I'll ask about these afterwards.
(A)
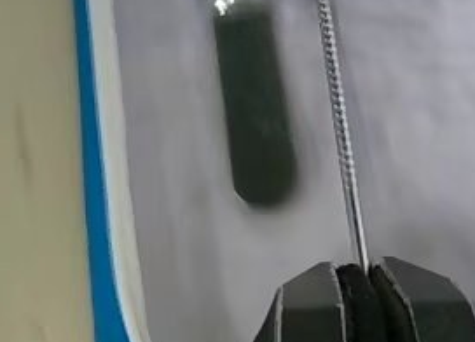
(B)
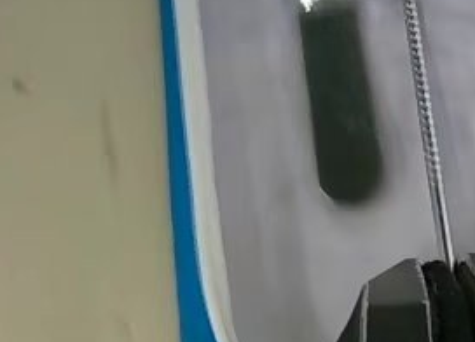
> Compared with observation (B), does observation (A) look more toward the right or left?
right
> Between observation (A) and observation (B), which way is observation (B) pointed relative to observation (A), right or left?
left
